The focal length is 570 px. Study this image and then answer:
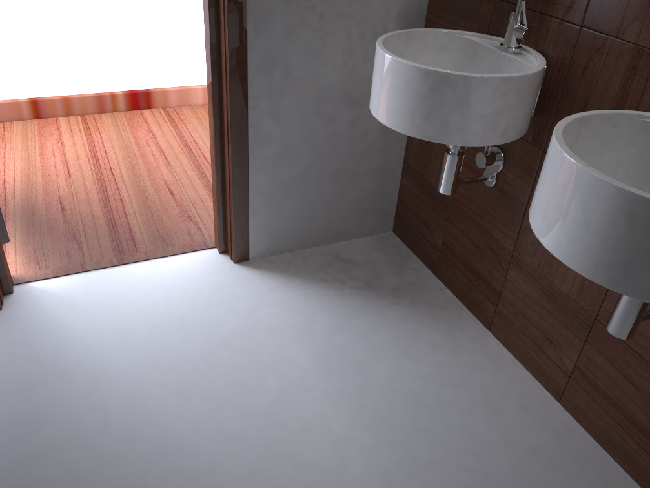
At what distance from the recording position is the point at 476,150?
5.73 feet

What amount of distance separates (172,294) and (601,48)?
4.69 feet

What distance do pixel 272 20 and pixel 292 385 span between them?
1051 millimetres

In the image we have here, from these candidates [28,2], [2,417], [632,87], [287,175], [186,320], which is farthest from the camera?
[28,2]

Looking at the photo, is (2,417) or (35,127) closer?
(2,417)

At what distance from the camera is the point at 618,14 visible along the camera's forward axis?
124 cm

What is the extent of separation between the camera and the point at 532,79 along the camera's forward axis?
1.30m

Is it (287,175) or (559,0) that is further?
(287,175)

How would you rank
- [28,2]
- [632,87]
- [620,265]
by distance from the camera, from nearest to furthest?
1. [620,265]
2. [632,87]
3. [28,2]

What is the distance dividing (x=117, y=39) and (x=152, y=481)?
240cm

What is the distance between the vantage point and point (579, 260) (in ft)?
3.05

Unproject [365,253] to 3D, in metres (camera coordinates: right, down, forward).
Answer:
(0.15, 0.04, 2.18)

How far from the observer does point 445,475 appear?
4.62ft

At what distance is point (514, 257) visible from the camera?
168 centimetres

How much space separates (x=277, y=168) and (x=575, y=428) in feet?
3.92

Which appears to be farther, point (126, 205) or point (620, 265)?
point (126, 205)

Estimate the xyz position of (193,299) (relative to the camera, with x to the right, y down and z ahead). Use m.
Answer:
(-0.43, 0.18, 1.90)

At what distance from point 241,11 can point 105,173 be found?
4.13ft

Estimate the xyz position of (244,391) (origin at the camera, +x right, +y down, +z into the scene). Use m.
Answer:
(-0.22, 0.41, 1.59)

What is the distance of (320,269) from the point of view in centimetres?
208

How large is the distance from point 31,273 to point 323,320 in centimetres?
101

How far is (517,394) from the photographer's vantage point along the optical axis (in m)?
1.64

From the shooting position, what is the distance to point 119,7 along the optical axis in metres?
2.90
